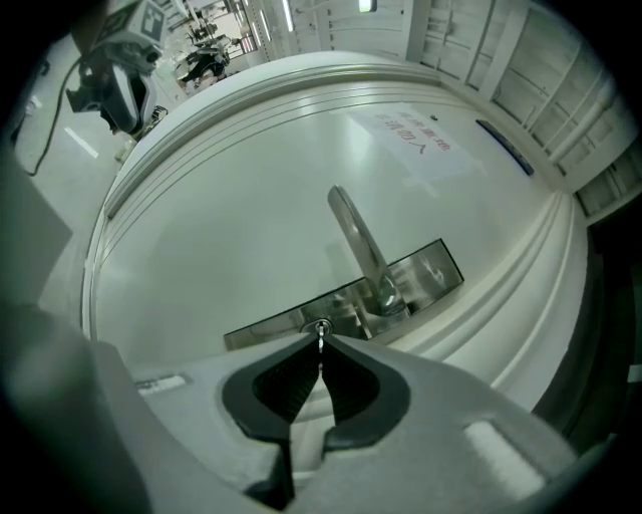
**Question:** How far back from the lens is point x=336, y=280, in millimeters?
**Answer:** Its depth is about 180 mm.

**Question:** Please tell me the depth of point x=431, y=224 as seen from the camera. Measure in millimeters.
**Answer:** 187 mm, roughly.

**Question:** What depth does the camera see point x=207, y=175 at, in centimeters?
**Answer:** 28.3 cm or so.

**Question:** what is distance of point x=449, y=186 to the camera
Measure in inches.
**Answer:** Roughly 8.0 in from the viewpoint.

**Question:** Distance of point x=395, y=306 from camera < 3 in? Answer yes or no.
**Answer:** no

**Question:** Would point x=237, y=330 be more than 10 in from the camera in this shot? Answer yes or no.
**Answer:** no

